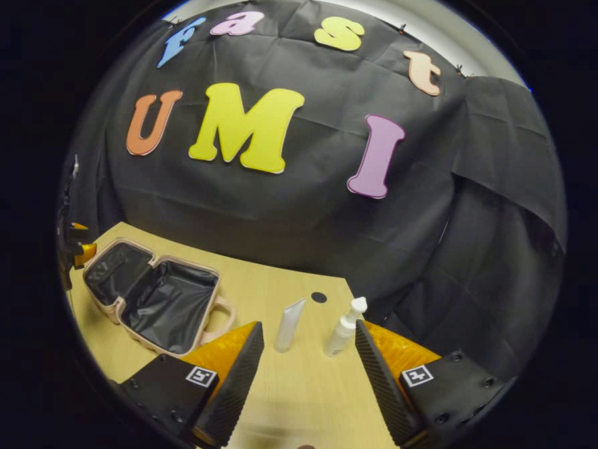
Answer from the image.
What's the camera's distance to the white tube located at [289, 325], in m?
0.414
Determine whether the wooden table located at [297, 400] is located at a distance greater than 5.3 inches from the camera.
yep
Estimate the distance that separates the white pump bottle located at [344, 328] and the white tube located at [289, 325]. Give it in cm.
11.9
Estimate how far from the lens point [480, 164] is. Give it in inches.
28.1
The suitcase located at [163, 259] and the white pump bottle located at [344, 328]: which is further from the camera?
suitcase
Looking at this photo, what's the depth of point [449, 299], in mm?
766
